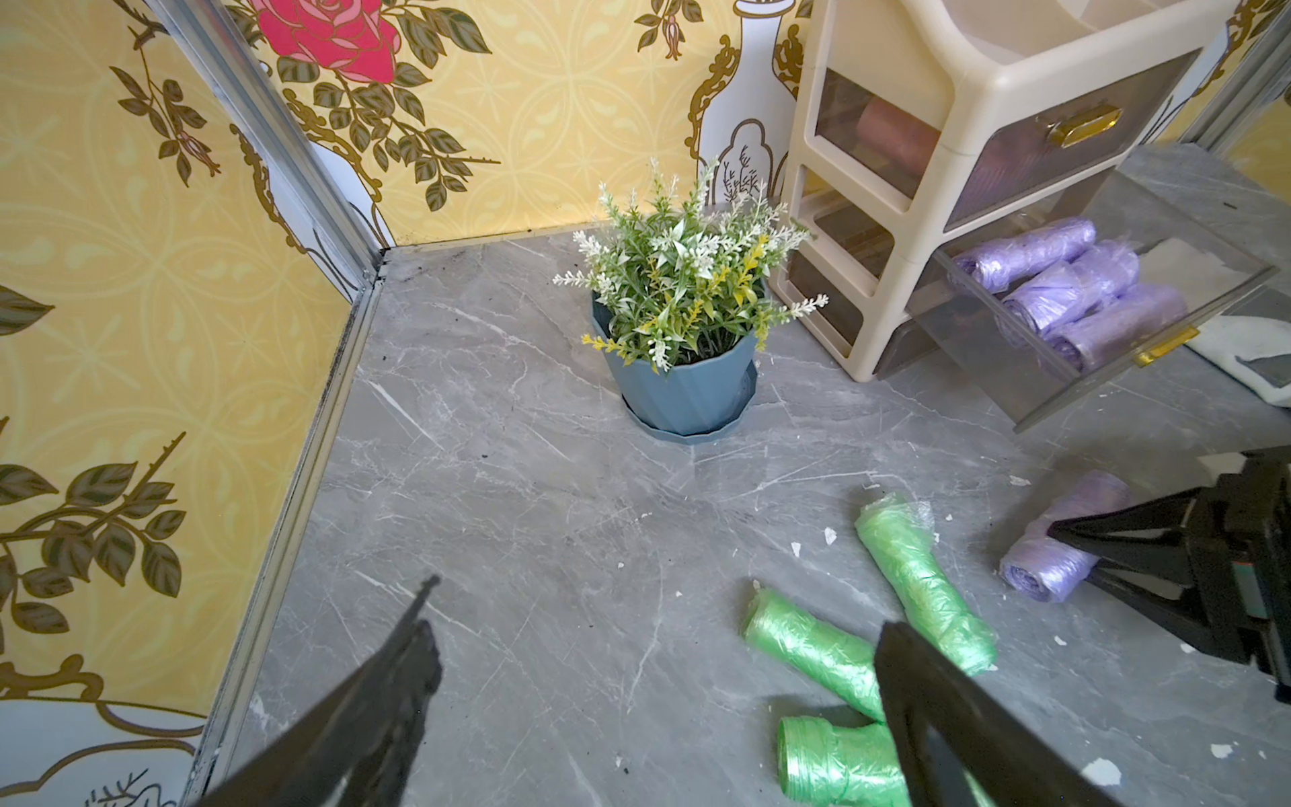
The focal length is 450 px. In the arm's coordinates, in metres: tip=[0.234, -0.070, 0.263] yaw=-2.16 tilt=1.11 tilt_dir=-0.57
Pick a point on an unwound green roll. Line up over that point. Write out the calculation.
Unwound green roll: at (800, 640)
Where the gripper would land: (671, 717)
Error right in the picture ~ 0.086 m
Error up in the picture ~ 0.037 m
Picture right, in the arm's axes = (cos(yaw), sin(yaw)) = (cos(-2.16), sin(-2.16)) = (-0.556, -0.831)
Picture up, in the arm's axes = (-sin(yaw), cos(yaw)) = (0.831, -0.556)
Move = error right * picture right + error up * picture up = 0.086 * (-0.556, -0.831) + 0.037 * (0.831, -0.556) = (-0.017, -0.092) m
Target = tip + move = (0.234, -0.070) + (-0.017, -0.092) = (0.217, -0.162) m
Length of the move = sqrt((-0.017)**2 + (-0.092)**2) = 0.094 m
Lined up before moving (within 0.02 m)? 0.094 >= 0.02, so no
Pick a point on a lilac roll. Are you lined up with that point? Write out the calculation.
Lilac roll: at (1046, 567)
Where the gripper would land: (671, 717)
Error right in the picture ~ 0.250 m
Error up in the picture ~ 0.072 m
Picture right, in the arm's axes = (cos(yaw), sin(yaw)) = (cos(-2.16), sin(-2.16)) = (-0.556, -0.831)
Picture up, in the arm's axes = (-sin(yaw), cos(yaw)) = (0.831, -0.556)
Move = error right * picture right + error up * picture up = 0.250 * (-0.556, -0.831) + 0.072 * (0.831, -0.556) = (-0.079, -0.248) m
Target = tip + move = (0.234, -0.070) + (-0.079, -0.248) = (0.155, -0.318) m
Length of the move = sqrt((-0.079)**2 + (-0.248)**2) = 0.260 m
Lined up (within 0.02 m)? 0.260 >= 0.02, so no
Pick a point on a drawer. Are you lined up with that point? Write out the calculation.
Drawer: at (1015, 365)
Where the gripper would land: (671, 717)
Error right in the picture ~ 0.232 m
Error up in the picture ~ 0.169 m
Picture right, in the arm's axes = (cos(yaw), sin(yaw)) = (cos(-2.16), sin(-2.16)) = (-0.556, -0.831)
Picture up, in the arm's axes = (-sin(yaw), cos(yaw)) = (0.831, -0.556)
Move = error right * picture right + error up * picture up = 0.232 * (-0.556, -0.831) + 0.169 * (0.831, -0.556) = (0.011, -0.287) m
Target = tip + move = (0.234, -0.070) + (0.011, -0.287) = (0.245, -0.357) m
Length of the move = sqrt(0.011**2 + (-0.287)**2) = 0.287 m
Lined up (within 0.02 m)? 0.287 >= 0.02, so no
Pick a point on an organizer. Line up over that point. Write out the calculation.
Organizer: at (965, 105)
Where the gripper would land: (671, 717)
Error right in the picture ~ 0.175 m
Error up in the picture ~ 0.248 m
Picture right, in the arm's axes = (cos(yaw), sin(yaw)) = (cos(-2.16), sin(-2.16)) = (-0.556, -0.831)
Picture up, in the arm's axes = (-sin(yaw), cos(yaw)) = (0.831, -0.556)
Move = error right * picture right + error up * picture up = 0.175 * (-0.556, -0.831) + 0.248 * (0.831, -0.556) = (0.109, -0.283) m
Target = tip + move = (0.234, -0.070) + (0.109, -0.283) = (0.343, -0.353) m
Length of the move = sqrt(0.109**2 + (-0.283)**2) = 0.303 m
Lined up before moving (within 0.02 m)? 0.303 >= 0.02, so no
